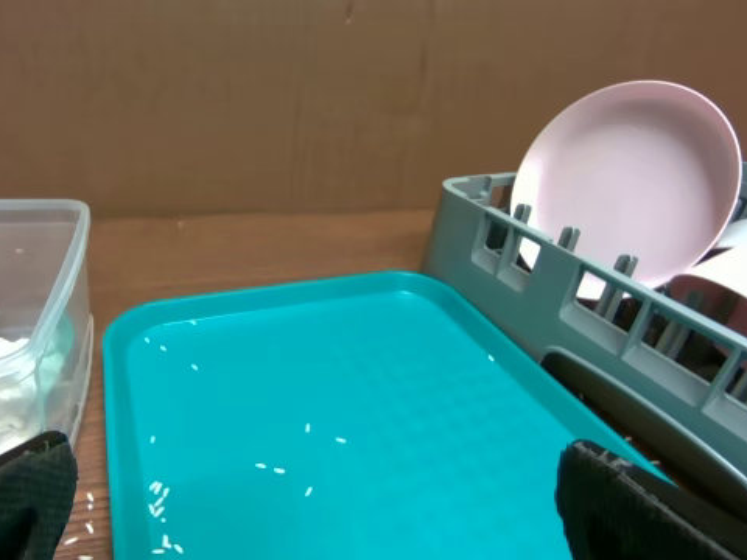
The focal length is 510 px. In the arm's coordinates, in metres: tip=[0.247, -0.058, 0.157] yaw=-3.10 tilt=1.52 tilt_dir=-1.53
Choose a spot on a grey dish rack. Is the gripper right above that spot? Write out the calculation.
Grey dish rack: at (688, 414)
Where the gripper would land: below the image
Error right in the image: about 0.238 m
Error up in the image: about 0.162 m
Image right, in the arm's axes = (cos(yaw), sin(yaw)) = (cos(-3.10), sin(-3.10)) = (-0.999, -0.042)
Image up, in the arm's axes = (-sin(yaw), cos(yaw)) = (0.042, -0.999)
Move = error right * image right + error up * image up = 0.238 * (-0.999, -0.042) + 0.162 * (0.042, -0.999) = (-0.231, -0.172) m
Target = tip + move = (0.247, -0.058) + (-0.231, -0.172) = (0.016, -0.230) m
Length of the move = sqrt((-0.231)^2 + (-0.172)^2) = 0.288 m
Lined up (within 0.02 m)? 0.288 >= 0.02, so no
